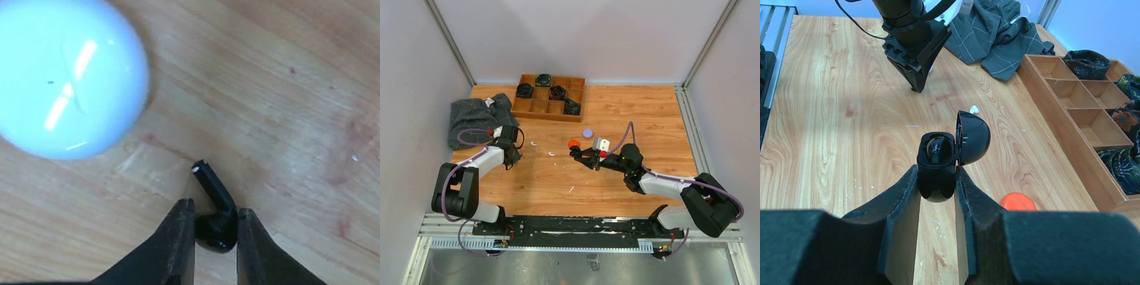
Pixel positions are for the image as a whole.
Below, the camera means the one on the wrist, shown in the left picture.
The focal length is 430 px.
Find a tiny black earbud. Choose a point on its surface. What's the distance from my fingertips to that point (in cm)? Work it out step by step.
Where the fingertips would meet: pixel (215, 216), depth ≈ 14.9 cm
Tiny black earbud: pixel (210, 184), depth ≈ 14.5 cm
Forward = object depth - fingertip depth = 14.5 - 14.9 = -0.4 cm
Right of the fingertips ≈ -0.2 cm
Down from the fingertips ≈ -1.1 cm
Straight-line distance = √(forward² + right² + down²) = √((-0.4)² + (-0.2)² + (-1.1)²) = 1.2 cm
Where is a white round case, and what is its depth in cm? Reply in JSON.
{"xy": [59, 71], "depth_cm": 11.4}
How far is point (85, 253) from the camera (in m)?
0.155
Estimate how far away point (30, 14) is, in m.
0.110
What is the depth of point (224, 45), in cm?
13.4
